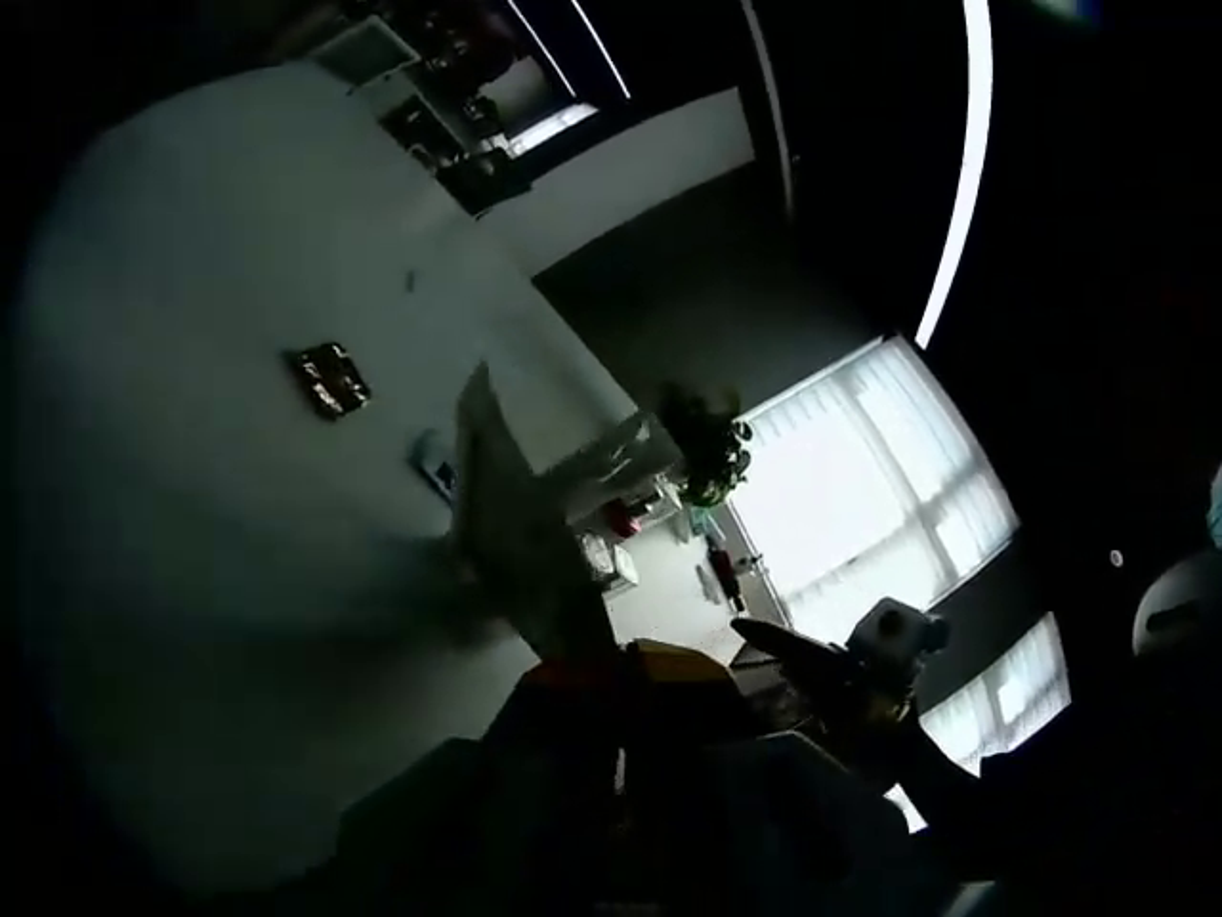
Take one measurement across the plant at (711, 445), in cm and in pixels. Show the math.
True size ~ 30.9 cm
Endpoints: (696, 394), (726, 497)
Size in pixels = sqrt((726 - 696)**2 + (497 - 394)**2) = 107 px
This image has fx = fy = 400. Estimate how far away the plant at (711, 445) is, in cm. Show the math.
Distance = focal length * true size / size in pixels = 400 * 30.9 / 107 = 115.5 cm
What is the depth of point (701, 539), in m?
1.593
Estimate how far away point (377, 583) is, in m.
0.205
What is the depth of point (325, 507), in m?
0.195
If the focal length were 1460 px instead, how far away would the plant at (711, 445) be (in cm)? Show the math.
Distance = focal length * true size / size in pixels = 1460 * 30.9 / 107 = 421.6 cm
